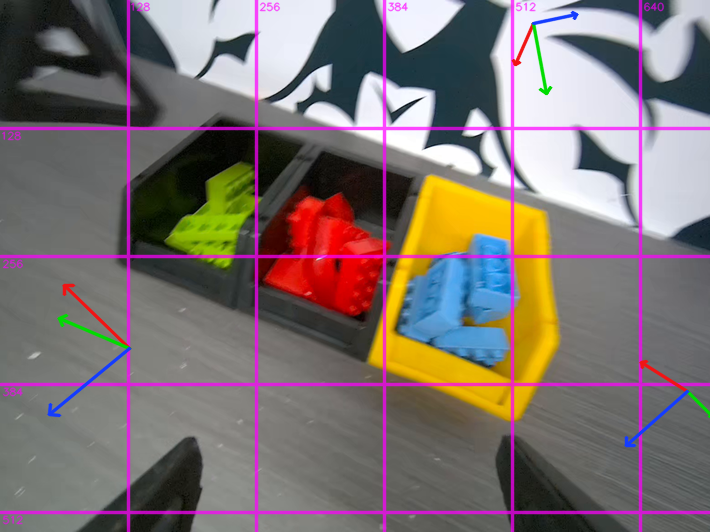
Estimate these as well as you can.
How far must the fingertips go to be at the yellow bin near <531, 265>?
about 22.5 cm
